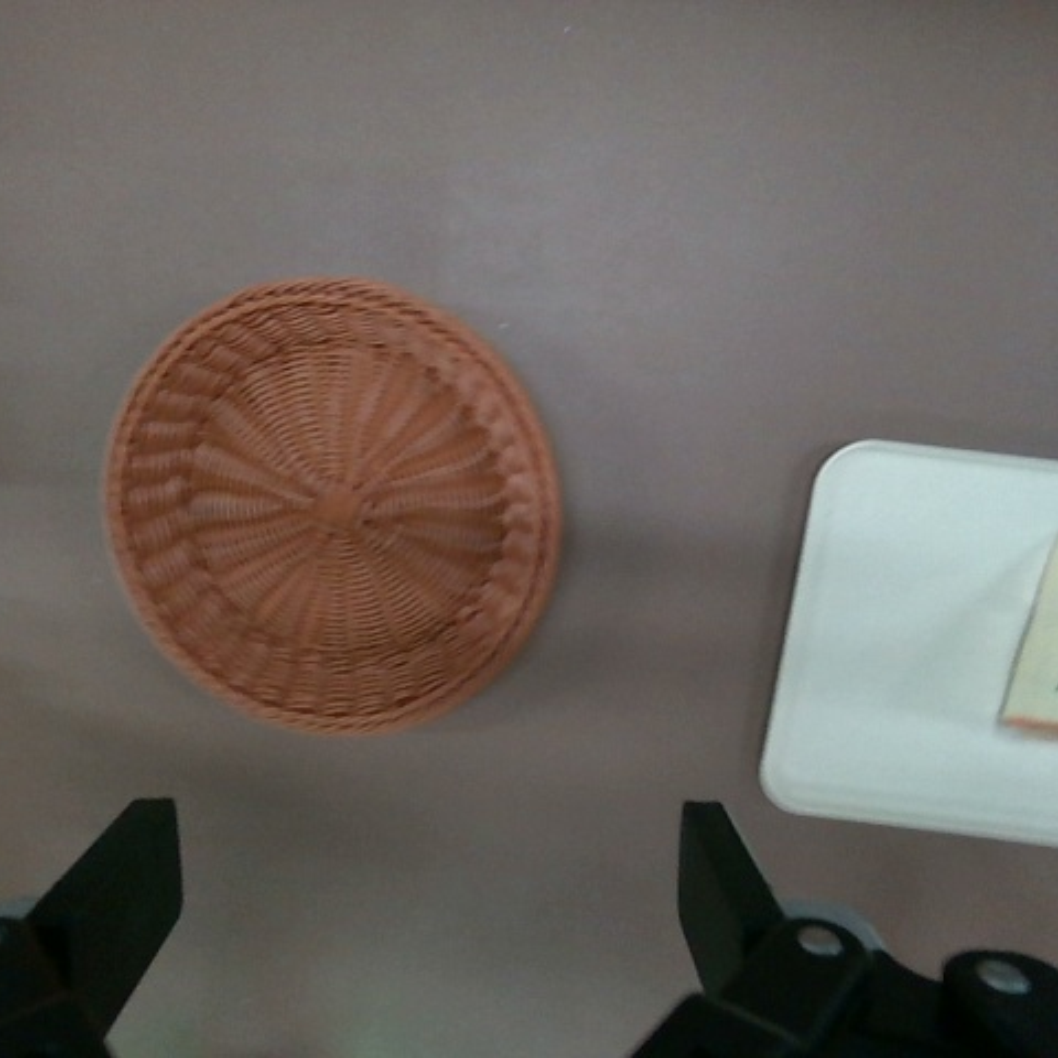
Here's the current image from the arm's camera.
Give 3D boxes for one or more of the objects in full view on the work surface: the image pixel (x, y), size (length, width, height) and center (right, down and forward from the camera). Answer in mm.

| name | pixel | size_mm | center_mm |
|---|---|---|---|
| brown wicker basket | [331, 505] | [283, 281, 58] | [-124, -12, 561] |

